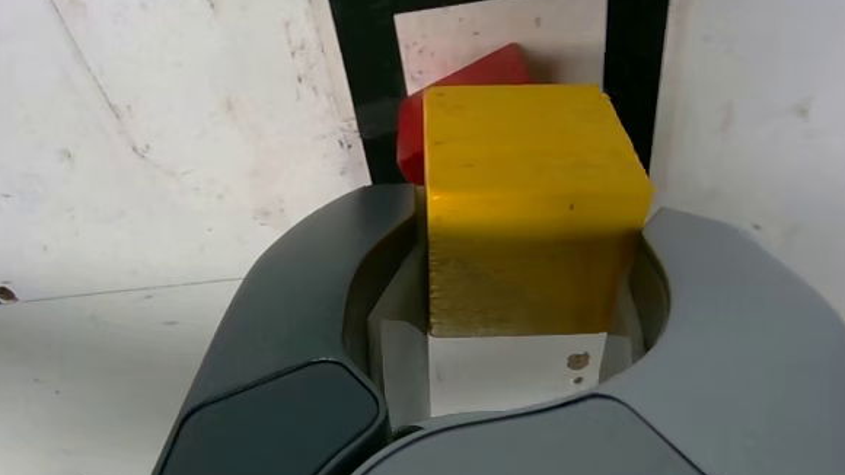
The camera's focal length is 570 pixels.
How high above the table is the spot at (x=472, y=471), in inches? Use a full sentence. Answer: Measured up from the table, the spot at (x=472, y=471) is at 5.5 in.
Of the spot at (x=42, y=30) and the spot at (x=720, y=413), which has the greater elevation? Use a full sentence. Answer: The one that's higher is the spot at (x=720, y=413).
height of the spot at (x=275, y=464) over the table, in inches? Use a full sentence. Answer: Measured up from the table, the spot at (x=275, y=464) is at 5.3 in.
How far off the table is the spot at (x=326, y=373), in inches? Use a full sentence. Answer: Relative to the table, the height of the spot at (x=326, y=373) is 4.9 in.
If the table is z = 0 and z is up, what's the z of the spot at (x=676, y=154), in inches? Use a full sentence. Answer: Relative to the table, the height of the spot at (x=676, y=154) is 0.0 in.
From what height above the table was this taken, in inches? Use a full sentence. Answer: The lens's height over the table is 6.7 in.
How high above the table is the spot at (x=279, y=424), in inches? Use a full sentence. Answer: Relative to the table, the height of the spot at (x=279, y=424) is 5.1 in.
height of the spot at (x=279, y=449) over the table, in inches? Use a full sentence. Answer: Measured up from the table, the spot at (x=279, y=449) is at 5.3 in.
